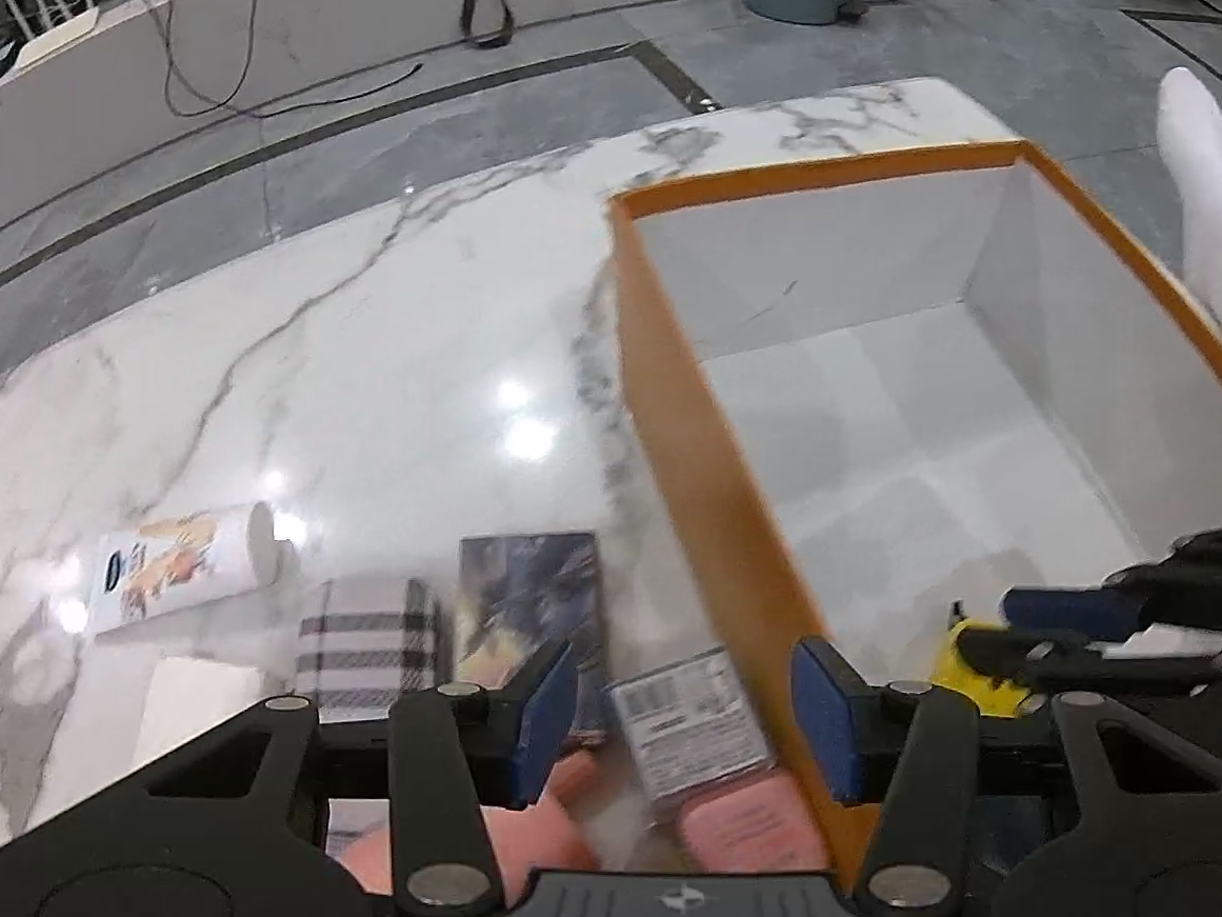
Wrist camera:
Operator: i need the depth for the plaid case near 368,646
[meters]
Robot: About 0.284 meters
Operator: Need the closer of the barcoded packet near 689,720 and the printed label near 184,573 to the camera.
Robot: The barcoded packet
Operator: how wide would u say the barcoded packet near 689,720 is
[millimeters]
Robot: About 42 millimeters
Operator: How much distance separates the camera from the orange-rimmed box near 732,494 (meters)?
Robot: About 0.238 meters
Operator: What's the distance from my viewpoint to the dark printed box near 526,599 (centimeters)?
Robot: About 29.6 centimeters
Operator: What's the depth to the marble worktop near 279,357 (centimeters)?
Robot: About 39.5 centimeters
